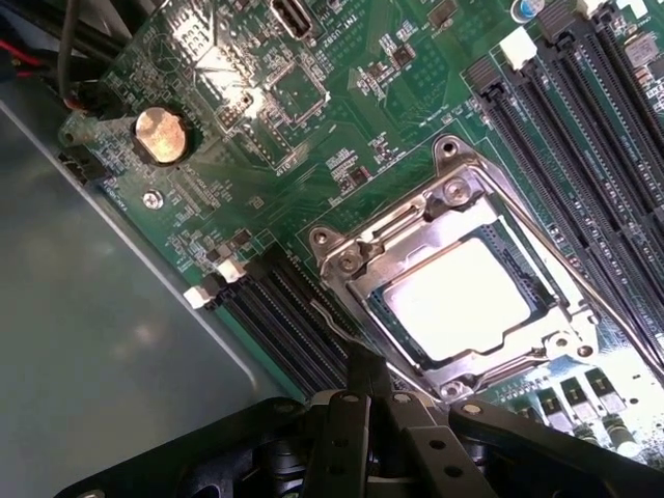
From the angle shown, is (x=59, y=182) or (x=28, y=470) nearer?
(x=59, y=182)

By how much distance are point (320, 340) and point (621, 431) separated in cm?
12.8

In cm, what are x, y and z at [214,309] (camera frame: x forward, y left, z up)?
(16.2, 4.7, -2.2)

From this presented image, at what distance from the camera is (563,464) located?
0.260 ft

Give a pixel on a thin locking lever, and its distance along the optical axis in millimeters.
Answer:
[329, 315], 168 millimeters

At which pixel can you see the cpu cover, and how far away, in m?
[410,222], 0.142 m

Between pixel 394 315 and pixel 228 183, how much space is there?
8.2 cm

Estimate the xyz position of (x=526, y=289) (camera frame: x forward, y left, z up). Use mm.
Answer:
(144, -69, -13)

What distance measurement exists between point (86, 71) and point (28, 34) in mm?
38

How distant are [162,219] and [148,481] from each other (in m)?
0.114

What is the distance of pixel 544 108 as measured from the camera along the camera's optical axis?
0.122 meters

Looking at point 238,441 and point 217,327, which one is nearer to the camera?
point 238,441

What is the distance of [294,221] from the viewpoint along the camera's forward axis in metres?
0.157

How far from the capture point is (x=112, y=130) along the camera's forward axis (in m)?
0.156

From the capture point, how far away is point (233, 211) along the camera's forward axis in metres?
0.160

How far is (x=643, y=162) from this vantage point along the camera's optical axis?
0.124 m

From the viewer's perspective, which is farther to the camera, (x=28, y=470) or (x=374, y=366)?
(x=28, y=470)

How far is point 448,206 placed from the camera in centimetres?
13.8

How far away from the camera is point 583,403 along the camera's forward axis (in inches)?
6.30
